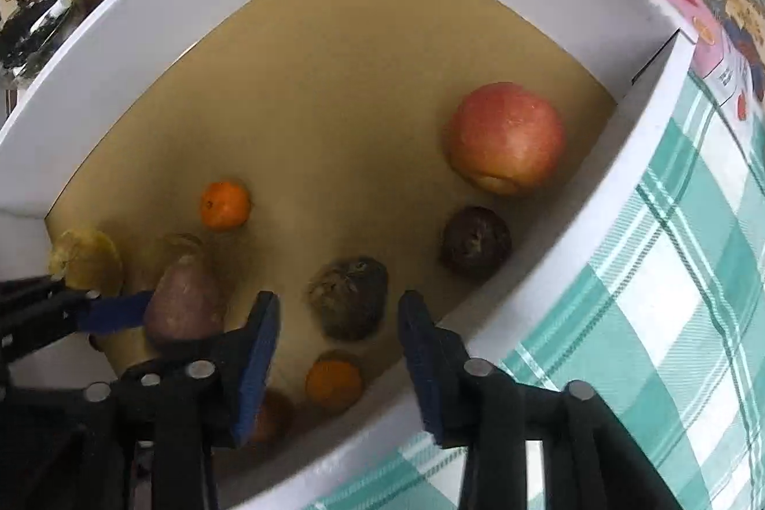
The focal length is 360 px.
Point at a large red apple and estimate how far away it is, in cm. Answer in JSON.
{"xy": [505, 136], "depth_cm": 16.0}
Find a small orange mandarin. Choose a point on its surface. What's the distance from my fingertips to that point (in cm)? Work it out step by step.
Where the fingertips would meet: at (339, 308), depth ~ 12.9 cm
Small orange mandarin: at (225, 206), depth ~ 21.4 cm
Ahead = object depth - fingertip depth = 21.4 - 12.9 = 8.5 cm
Right of the fingertips ~ -6.9 cm
Down from the fingertips ~ -3.9 cm
Total distance = sqrt(ahead**2 + right**2 + down**2) = sqrt(8.5**2 + (-6.9)**2 + (-3.9)**2) = 11.6 cm
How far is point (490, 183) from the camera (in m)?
0.19
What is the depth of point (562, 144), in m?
0.16
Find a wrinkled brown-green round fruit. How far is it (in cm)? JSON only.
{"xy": [349, 296], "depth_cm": 19.9}
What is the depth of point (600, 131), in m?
0.21
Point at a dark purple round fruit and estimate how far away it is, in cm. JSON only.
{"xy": [474, 239], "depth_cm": 18.5}
